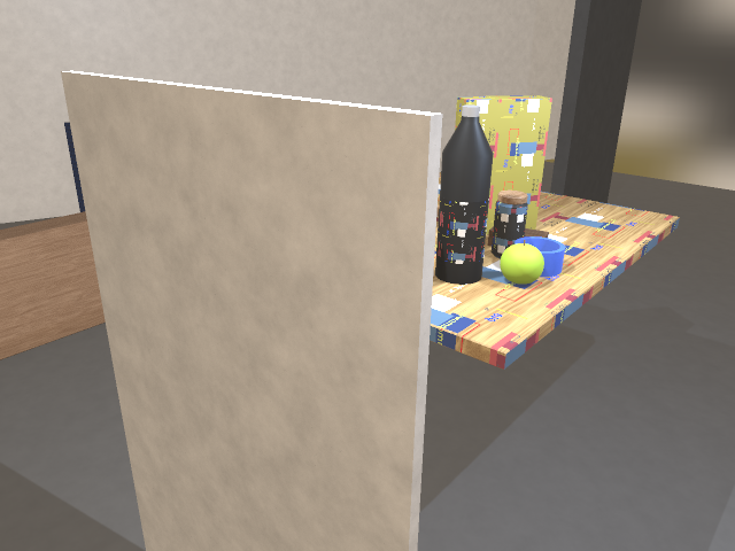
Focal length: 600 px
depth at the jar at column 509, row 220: 4 feet
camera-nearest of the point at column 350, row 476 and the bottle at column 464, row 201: the point at column 350, row 476
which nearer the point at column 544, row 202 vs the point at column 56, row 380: the point at column 544, row 202
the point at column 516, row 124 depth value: 4 feet
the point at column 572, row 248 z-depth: 4 feet
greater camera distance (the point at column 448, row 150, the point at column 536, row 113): the point at column 536, row 113
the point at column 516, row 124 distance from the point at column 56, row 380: 6 feet
